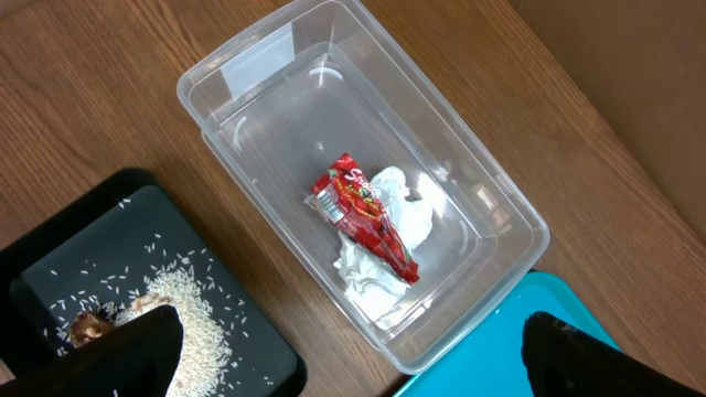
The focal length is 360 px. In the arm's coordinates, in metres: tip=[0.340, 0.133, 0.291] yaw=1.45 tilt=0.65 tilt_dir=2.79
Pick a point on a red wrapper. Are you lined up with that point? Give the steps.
Red wrapper: pixel (370, 215)
Spot straight below the gripper: (304, 278)
Offset right in the picture ≈ 0.056 m
Offset up in the picture ≈ 0.061 m
Picture right, in the arm's axes = (cos(yaw), sin(yaw)) = (cos(1.45), sin(1.45)) = (0.121, 0.993)
Picture up, in the arm's axes = (-sin(yaw), cos(yaw)) = (-0.993, 0.121)
Move = offset right × picture right + offset up × picture up = 0.056 × (0.121, 0.993) + 0.061 × (-0.993, 0.121) = (-0.054, 0.063) m
Goal = tip + move = (0.340, 0.133) + (-0.054, 0.063) = (0.286, 0.196) m
Length of the move = √((-0.054)² + 0.063²) = 0.083 m
Lined up (within 0.02 m)? 0.083 ≥ 0.02, so no
